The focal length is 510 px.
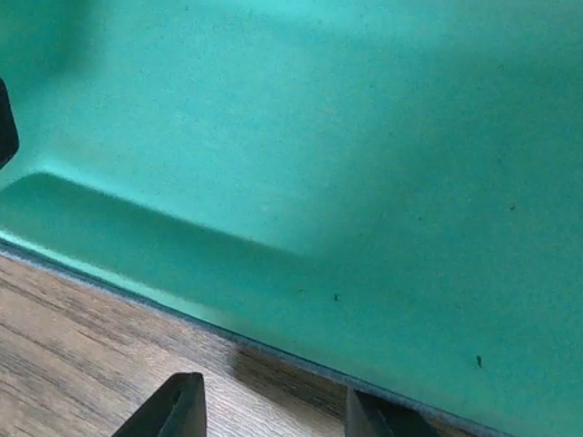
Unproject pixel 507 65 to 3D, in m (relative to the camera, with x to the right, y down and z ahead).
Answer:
(0.035, -0.025, 0.083)

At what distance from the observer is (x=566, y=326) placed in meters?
0.084

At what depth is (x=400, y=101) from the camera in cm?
8.8

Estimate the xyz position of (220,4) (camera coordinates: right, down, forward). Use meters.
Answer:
(-0.014, -0.040, 0.095)

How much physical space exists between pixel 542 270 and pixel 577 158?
0.061 feet

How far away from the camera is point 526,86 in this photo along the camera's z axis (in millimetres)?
82

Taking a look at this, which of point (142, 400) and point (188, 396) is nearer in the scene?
point (188, 396)

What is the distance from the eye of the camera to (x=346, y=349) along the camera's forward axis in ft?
0.286

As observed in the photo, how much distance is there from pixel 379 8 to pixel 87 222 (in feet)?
0.225

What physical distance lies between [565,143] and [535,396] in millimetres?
40

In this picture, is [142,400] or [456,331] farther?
[142,400]

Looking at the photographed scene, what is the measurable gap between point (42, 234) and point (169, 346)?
0.036 metres

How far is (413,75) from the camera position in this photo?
8.7 cm

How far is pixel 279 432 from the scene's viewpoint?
0.104 metres

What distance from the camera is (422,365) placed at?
0.085 meters

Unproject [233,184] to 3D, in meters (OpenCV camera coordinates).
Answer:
(-0.011, -0.007, 0.098)

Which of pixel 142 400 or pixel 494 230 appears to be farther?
pixel 142 400

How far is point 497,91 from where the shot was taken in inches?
3.29

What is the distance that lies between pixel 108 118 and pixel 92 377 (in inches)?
2.36

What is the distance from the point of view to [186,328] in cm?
10.7

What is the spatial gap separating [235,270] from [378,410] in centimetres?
3.5
